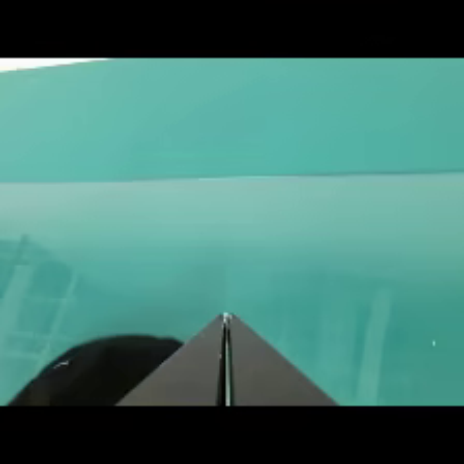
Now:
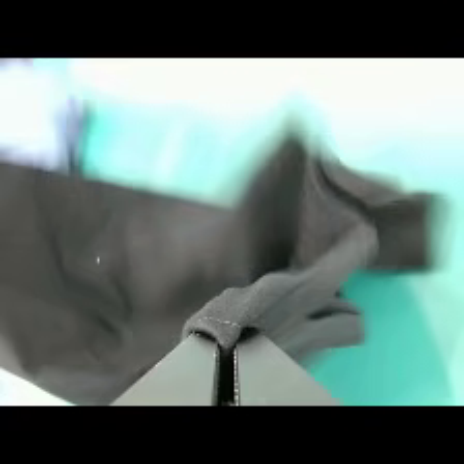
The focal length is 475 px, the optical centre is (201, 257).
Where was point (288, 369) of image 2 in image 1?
on the gripper
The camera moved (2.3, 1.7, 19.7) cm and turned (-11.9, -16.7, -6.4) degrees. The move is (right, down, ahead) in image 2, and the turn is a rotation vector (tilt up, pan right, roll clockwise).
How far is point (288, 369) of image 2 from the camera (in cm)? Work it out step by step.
Match in image 1: it moves with the camera, so can't triangulate
Depth: about 12.1 cm
